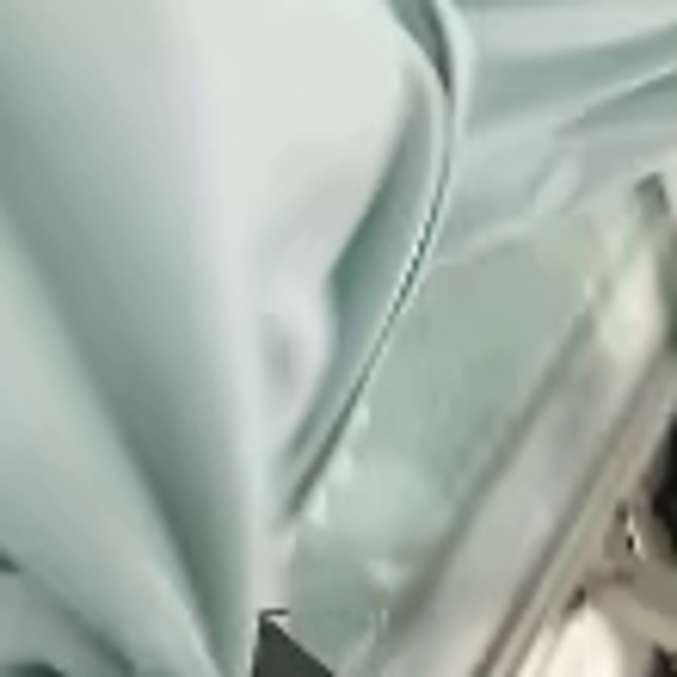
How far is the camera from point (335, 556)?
0.512 meters

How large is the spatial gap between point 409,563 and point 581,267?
17.1 centimetres

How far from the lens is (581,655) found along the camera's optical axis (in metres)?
0.646

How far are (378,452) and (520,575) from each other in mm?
120

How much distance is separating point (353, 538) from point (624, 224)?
0.236m

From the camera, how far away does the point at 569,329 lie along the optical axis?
0.644m

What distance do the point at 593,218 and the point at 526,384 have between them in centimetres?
8.9

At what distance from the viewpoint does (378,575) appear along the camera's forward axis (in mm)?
533

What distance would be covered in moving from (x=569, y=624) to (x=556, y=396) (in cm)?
9.8

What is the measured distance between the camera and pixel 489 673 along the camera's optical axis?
59.6cm

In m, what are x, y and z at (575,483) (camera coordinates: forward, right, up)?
(0.654, 0.104, -0.064)

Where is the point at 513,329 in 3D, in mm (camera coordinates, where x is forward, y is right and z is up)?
(605, 71, 4)

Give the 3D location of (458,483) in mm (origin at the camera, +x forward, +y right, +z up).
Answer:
(577, 47, -56)

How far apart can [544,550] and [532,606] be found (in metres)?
0.026

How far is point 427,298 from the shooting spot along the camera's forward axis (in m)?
0.553

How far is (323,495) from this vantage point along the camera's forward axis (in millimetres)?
505

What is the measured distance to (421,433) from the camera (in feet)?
1.818

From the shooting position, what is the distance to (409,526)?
0.549 metres
